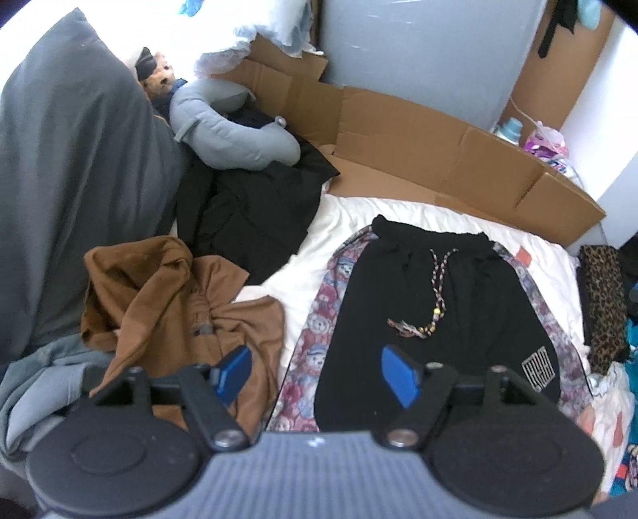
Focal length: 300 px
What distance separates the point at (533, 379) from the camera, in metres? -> ~0.423 metres
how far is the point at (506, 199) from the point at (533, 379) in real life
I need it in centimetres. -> ~43.6 centimetres
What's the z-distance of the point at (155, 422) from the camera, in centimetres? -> ~6.1 centimetres
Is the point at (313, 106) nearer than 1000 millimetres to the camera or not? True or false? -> true
